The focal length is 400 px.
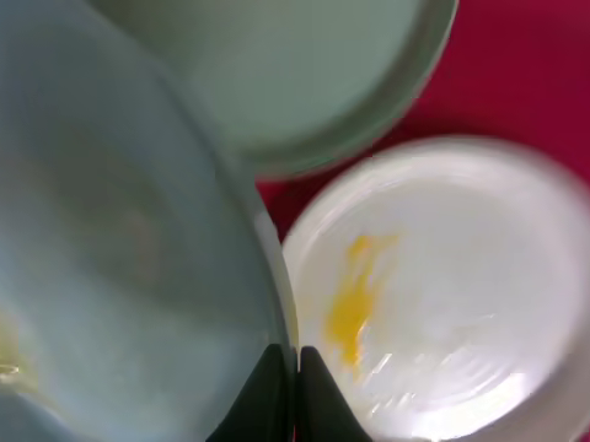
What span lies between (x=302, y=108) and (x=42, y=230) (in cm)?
13.8

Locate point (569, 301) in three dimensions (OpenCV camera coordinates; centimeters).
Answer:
(15.3, 4.5, 22.2)

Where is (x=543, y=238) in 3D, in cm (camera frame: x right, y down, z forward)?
(13.5, 1.0, 21.7)

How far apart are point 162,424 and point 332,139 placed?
153 millimetres

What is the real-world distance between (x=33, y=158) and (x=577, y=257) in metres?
0.25

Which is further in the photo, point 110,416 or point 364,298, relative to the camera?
point 364,298

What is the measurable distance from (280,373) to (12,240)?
11.7 cm

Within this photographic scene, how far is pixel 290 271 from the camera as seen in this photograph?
221mm

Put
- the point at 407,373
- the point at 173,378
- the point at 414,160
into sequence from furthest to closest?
the point at 407,373 → the point at 414,160 → the point at 173,378

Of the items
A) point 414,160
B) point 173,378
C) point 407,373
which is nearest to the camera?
point 173,378

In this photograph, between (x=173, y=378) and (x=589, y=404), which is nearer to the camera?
(x=173, y=378)

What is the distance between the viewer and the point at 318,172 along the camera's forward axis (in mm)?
216

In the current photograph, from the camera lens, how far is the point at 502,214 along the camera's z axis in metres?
0.22

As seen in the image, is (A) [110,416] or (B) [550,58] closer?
(A) [110,416]

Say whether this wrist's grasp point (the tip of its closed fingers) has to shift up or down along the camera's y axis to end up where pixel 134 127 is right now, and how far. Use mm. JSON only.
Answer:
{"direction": "up", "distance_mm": 61}

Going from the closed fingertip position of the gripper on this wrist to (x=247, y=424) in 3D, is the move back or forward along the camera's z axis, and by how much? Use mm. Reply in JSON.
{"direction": "back", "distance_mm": 36}

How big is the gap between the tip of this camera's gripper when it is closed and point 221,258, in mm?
35

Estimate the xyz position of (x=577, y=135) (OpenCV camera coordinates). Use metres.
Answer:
(0.154, -0.047, 0.218)

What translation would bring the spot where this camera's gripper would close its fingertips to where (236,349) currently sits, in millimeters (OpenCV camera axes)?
(-16, 4, 23)

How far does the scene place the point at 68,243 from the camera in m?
0.13

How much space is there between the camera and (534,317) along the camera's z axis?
0.23 m

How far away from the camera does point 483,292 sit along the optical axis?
225 millimetres

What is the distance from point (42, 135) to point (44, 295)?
2.27 inches

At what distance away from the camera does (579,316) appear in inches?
8.69

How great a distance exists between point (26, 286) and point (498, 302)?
22.9 cm

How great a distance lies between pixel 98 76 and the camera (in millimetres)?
108

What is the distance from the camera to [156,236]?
118 millimetres
